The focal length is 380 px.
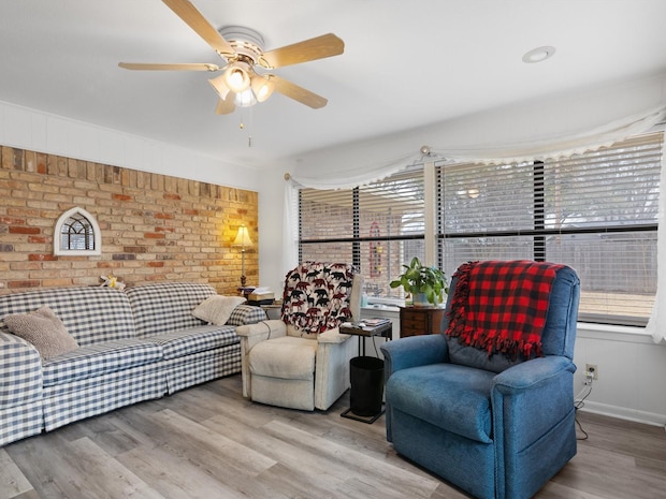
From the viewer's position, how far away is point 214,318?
3.87 m

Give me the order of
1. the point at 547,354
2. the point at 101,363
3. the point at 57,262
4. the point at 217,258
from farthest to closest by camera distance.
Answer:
1. the point at 217,258
2. the point at 57,262
3. the point at 101,363
4. the point at 547,354

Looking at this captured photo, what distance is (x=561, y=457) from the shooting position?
199 centimetres

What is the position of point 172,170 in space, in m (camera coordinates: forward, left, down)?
(4.24, 1.79, -0.88)

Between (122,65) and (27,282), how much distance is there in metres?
2.26

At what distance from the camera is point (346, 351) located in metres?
3.11

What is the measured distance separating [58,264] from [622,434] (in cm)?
452

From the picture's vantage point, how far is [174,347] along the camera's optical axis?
3.20 m

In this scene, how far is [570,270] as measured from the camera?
216 centimetres

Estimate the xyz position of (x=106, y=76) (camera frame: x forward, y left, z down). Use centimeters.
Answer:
(263, 156, -119)

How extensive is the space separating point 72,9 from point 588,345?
3.87 metres

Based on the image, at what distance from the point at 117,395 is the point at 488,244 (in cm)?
329

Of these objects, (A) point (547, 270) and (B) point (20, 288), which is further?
(B) point (20, 288)

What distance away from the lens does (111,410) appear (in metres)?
2.85

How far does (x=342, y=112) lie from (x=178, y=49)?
142 cm

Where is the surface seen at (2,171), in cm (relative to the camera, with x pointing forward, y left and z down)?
(306, 265, -63)

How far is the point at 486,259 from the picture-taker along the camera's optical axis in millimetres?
3445

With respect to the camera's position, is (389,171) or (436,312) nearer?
(436,312)

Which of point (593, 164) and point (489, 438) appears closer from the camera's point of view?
point (489, 438)

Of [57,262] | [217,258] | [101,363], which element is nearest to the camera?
[101,363]

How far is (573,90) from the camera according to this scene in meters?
2.92

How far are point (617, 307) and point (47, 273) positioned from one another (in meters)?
4.65

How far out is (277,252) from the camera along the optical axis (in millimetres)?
5035
